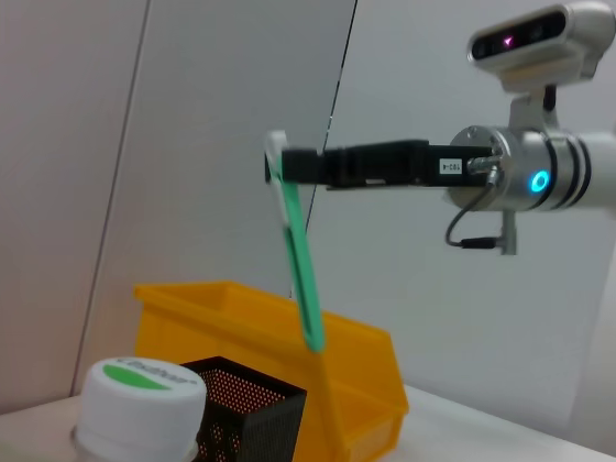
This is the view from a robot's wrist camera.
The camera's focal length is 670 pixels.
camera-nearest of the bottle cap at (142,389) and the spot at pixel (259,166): the bottle cap at (142,389)
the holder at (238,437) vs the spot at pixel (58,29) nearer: the holder at (238,437)
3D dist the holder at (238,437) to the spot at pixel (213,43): 0.43 m
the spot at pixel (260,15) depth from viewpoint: 0.73 m
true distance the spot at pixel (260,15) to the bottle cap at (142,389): 0.62 m
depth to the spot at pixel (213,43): 0.67 m
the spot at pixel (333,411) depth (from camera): 0.48 m
